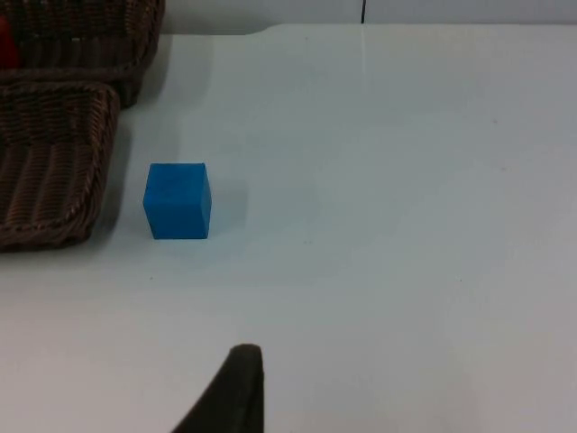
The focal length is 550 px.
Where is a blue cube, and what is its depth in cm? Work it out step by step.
Location: (177, 202)
Edges: (177, 163), (177, 238)
Size in the image = 238 − 163 = 75 px
True size ≈ 6.7 cm
Depth = focal length × true size / size in the image = 550 × 6.7 / 75 = 49.1 cm
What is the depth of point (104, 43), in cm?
67.8
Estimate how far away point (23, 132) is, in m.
0.561
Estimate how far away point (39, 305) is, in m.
0.458
